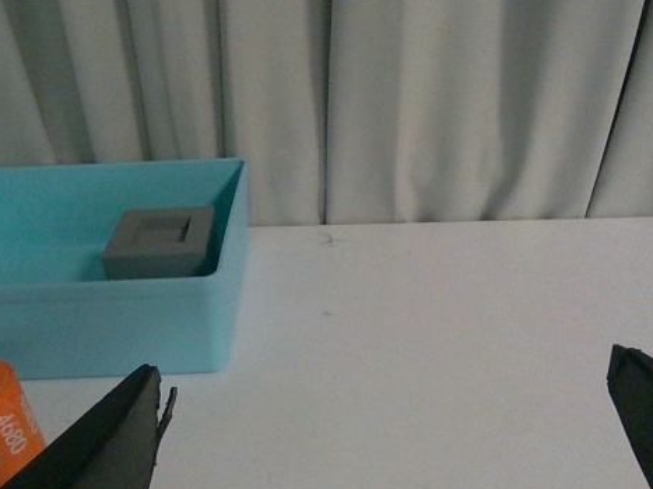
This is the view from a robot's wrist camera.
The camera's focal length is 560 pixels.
point (308, 28) camera distance: 22.5in
distance from camera to point (294, 396): 18.0in
larger camera distance point (532, 185) or point (354, 458): point (532, 185)
point (186, 210) depth value: 21.8in
depth reading for point (216, 148): 25.1in
point (330, 71) range from camera: 23.2in
